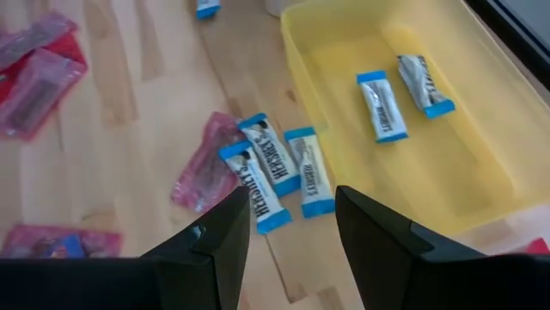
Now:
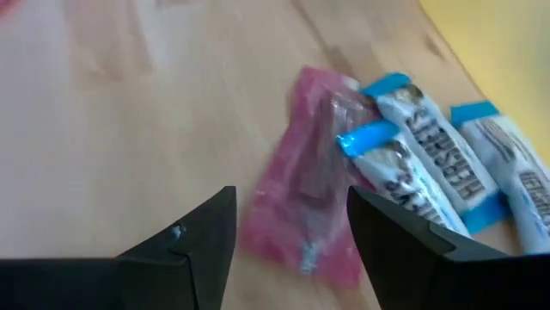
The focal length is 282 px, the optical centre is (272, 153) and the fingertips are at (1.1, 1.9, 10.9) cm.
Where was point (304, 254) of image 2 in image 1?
[197, 203]
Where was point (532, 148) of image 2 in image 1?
[318, 153]
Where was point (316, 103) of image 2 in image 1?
[214, 132]
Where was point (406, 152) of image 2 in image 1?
[248, 157]
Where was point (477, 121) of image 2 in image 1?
[295, 139]
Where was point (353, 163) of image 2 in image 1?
[225, 162]
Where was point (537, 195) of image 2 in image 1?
[308, 175]
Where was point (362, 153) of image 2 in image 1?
[228, 157]
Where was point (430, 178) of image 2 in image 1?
[258, 169]
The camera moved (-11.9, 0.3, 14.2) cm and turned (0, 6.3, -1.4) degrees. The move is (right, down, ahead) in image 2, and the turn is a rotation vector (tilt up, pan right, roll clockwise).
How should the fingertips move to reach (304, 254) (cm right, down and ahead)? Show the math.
Same point in image 1: (197, 203)
Lens distortion: small
With the camera's turn undone = (197, 203) rotated by (0, -6.3, 1.4) degrees = (161, 203)
Shift in x = 161 - 304 = -143 px
Pixels from centre = 161 - 272 = -111 px
Depth = (focal length * move right - pixels from centre * move ahead) / shift = (282 * (-11.9) - (-111) * 14.2) / (-143) = (-3355.8 - (-1576.2)) / (-143) = -1779.6 / (-143) = 12.4 cm
Right of the camera = (x - centre x) * depth / focal length = (304 - 272) * 12.4 / 282 = 1.4 cm
Down from the camera = (y - centre y) * depth / focal length = (254 - 153) * 12.4 / 282 = 4.4 cm
From the fingertips = (right, down, depth) - fingertips = (1.4, 4.4, 12.4) - (1.1, 1.9, 10.9) = (0.3, 2.5, 1.5) cm
Would the fingertips close on that exact spot? no
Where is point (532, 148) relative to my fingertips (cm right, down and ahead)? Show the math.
Same point in image 1: (318, 153)
Lens distortion: small
With the camera's turn undone = (318, 153) rotated by (0, -6.3, 1.4) degrees = (287, 154)
Shift in x = 287 - 532 = -245 px
Pixels from centre = 287 - 272 = 15 px
Depth = (focal length * move right - pixels from centre * move ahead) / shift = (282 * (-11.9) - 15 * 14.2) / (-245) = (-3355.8 - 213) / (-245) = -3568.8 / (-245) = 14.6 cm
Right of the camera: about 13.7 cm
Down from the camera: about -0.3 cm
From the fingertips = (right, down, depth) - fingertips = (13.7, -0.3, 14.6) - (1.1, 1.9, 10.9) = (12.6, -2.2, 3.7) cm
Would the fingertips close on that exact spot? no
